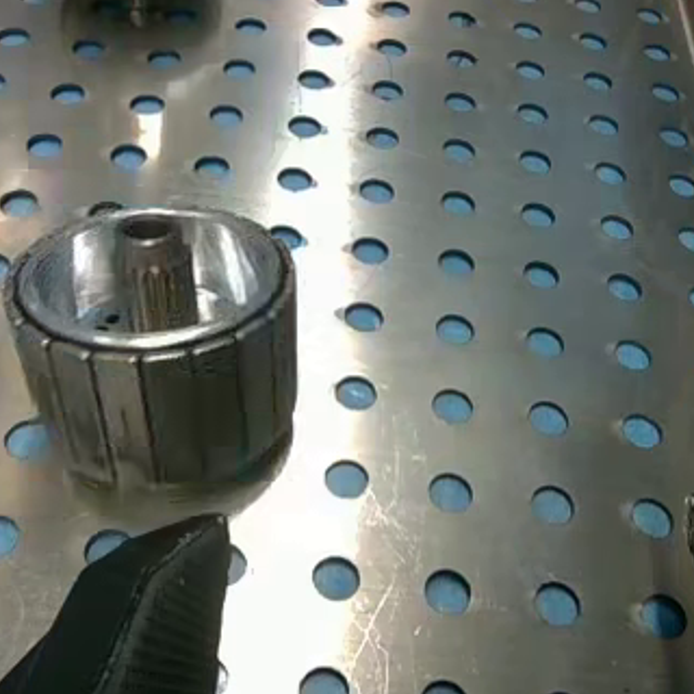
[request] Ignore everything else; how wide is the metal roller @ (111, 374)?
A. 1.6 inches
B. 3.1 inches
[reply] A. 1.6 inches
